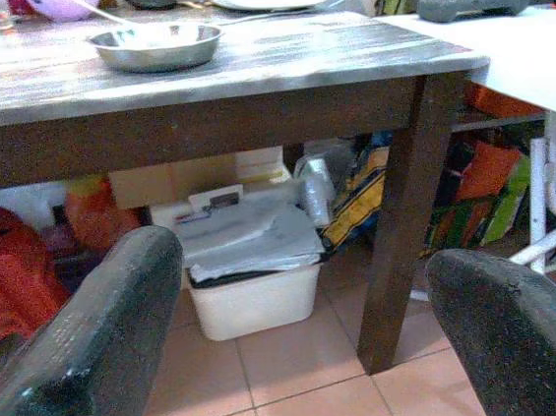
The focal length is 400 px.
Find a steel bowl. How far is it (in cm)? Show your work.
Position in the image: (152, 53)
Opposite edges: (97, 50), (217, 45)
Apparent size = √((217 - 97)² + (50 - 45)²) = 120 px
Physical size ≈ 13.2 cm
Distance = focal length · physical size / apparent size = 400 · 13.2 / 120 = 44.0 cm
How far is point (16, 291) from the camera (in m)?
0.63
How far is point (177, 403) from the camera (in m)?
0.90
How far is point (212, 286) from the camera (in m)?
0.88
